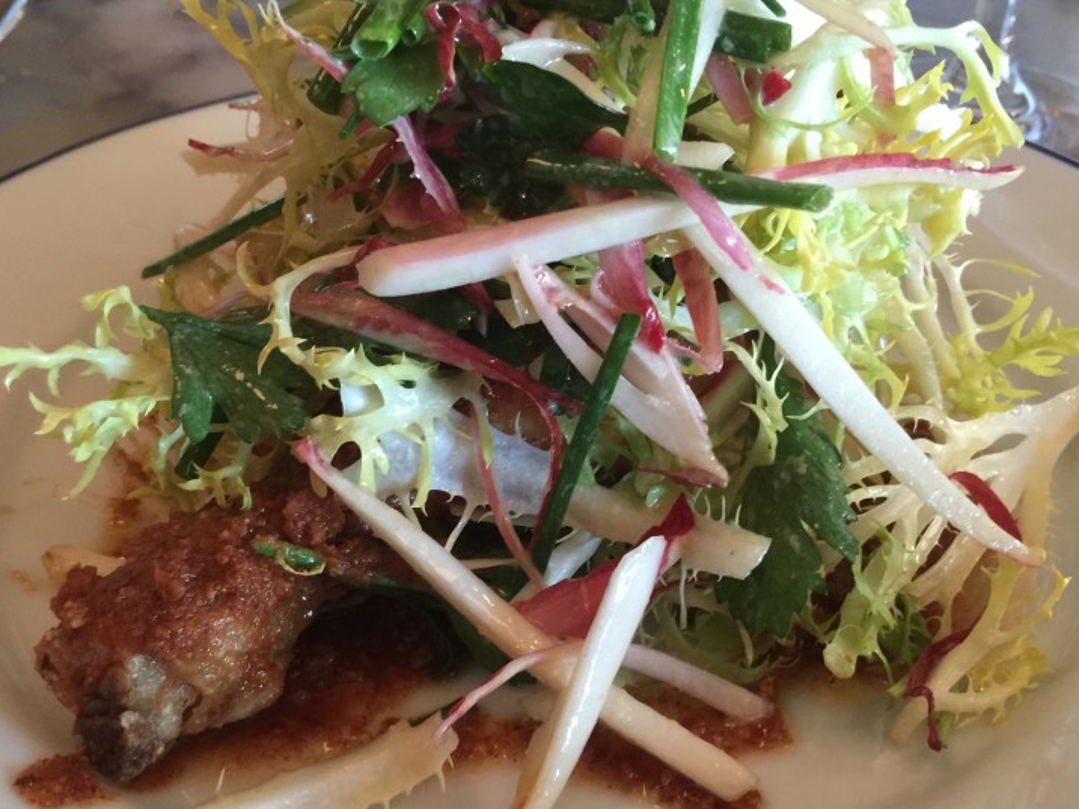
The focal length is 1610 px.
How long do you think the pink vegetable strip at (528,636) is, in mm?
86
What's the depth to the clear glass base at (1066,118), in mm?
395
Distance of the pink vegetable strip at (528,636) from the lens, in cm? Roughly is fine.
25
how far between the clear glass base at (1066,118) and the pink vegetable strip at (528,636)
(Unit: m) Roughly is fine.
0.23
